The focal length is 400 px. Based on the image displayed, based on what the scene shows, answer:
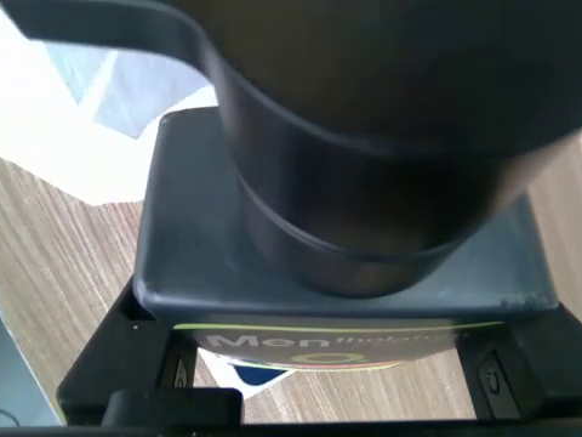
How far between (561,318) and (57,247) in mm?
254

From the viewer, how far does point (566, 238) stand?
1.034 ft

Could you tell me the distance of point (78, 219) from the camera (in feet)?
0.792

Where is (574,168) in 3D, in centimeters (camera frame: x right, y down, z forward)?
(22.4, -4.0, 31.5)

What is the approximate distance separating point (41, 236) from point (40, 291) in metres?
0.035

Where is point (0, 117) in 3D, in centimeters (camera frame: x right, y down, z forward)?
(-16.9, -5.9, 22.1)

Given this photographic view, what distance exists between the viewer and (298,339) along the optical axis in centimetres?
8.5

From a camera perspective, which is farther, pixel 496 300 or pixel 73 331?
pixel 73 331

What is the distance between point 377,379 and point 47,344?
240 mm

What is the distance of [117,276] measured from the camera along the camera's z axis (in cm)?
25.0

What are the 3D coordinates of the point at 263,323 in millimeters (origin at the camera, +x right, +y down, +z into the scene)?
(-5, 20, 74)

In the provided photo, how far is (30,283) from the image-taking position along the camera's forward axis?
0.234 meters

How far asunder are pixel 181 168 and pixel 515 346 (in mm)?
74

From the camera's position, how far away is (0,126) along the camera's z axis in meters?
0.222

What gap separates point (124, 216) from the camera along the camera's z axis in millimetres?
249

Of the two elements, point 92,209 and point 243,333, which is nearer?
point 243,333

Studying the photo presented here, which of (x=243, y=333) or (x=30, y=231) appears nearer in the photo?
(x=243, y=333)

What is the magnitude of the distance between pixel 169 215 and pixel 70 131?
0.200 meters

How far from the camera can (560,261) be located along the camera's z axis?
31.4 cm

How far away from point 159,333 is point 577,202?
350mm

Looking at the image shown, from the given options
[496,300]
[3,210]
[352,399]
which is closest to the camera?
[496,300]

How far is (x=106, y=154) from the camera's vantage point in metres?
0.239

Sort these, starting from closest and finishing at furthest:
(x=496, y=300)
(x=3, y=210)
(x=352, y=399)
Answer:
(x=496, y=300) < (x=3, y=210) < (x=352, y=399)
